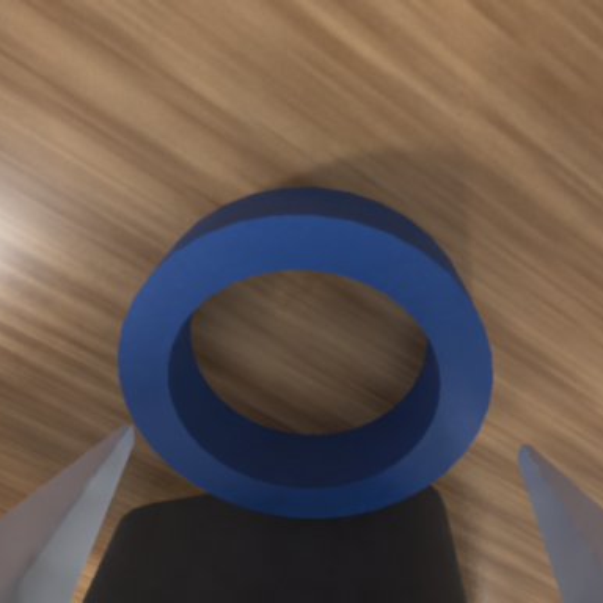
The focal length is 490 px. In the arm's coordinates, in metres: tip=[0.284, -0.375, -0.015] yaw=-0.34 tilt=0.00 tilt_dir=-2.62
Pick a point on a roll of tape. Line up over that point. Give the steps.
Roll of tape: at (286, 457)
Where the gripper would land: (326, 372)
Offset right in the image ≈ -0.012 m
Offset up in the image ≈ -0.026 m
Image right, in the arm's axes = (cos(yaw), sin(yaw)) = (cos(-0.34), sin(-0.34)) = (0.943, -0.333)
Image up, in the arm's axes = (-sin(yaw), cos(yaw)) = (0.333, 0.943)
Move = offset right * image right + offset up * image up = -0.012 * (0.943, -0.333) + (-0.026) * (0.333, 0.943) = (-0.020, -0.021) m
New position = tip + move = (0.284, -0.375) + (-0.020, -0.021) = (0.264, -0.396) m
Distance to move = sqrt((-0.020)^2 + (-0.021)^2) = 0.029 m
Lined up to begin with (within 0.02 m)? 0.029 >= 0.02, so no
